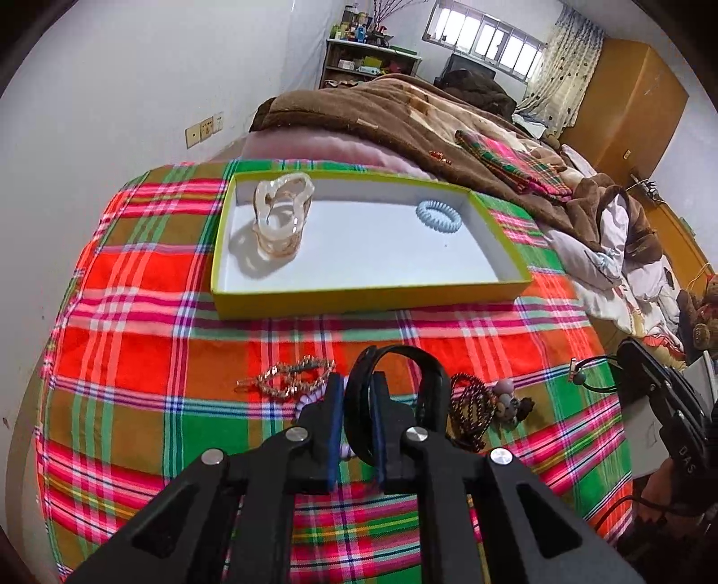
lens-to-point (318, 526) distance: 121 mm
closer to camera (point (279, 221) vs point (455, 224)): Point (279, 221)
point (402, 248) range from camera: 257 mm
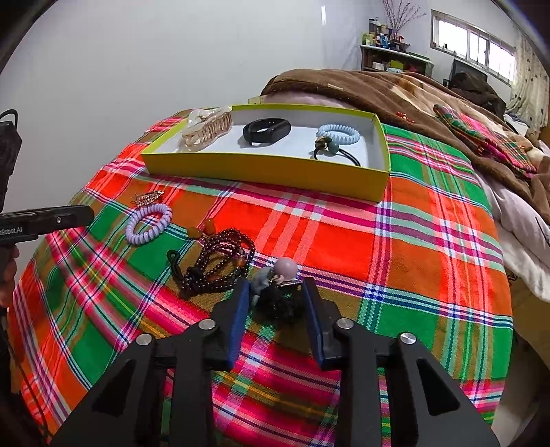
lens-to-point (384, 100) distance: 419 mm
closer to camera (point (196, 293) vs point (180, 130)): Point (196, 293)
point (182, 165) range from camera: 209 mm
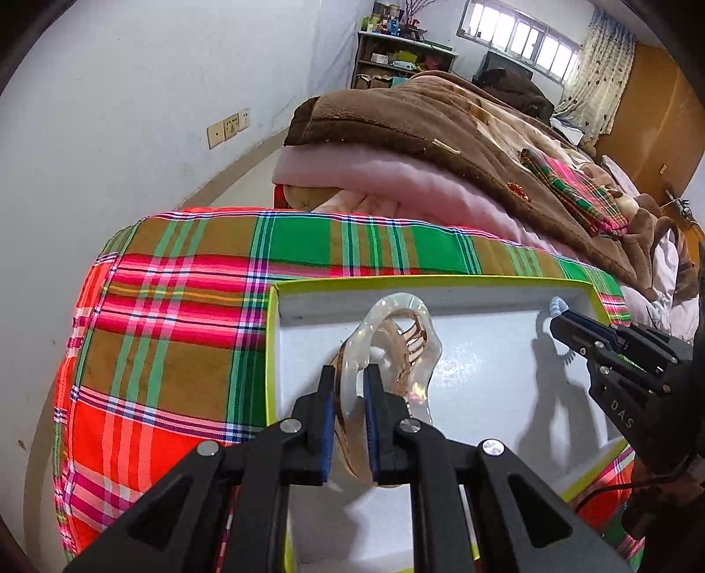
lens-to-point (349, 118) distance: 302 mm
closer to camera (point (197, 403) vs point (382, 195)): Point (197, 403)
point (173, 313) range from camera: 148 mm
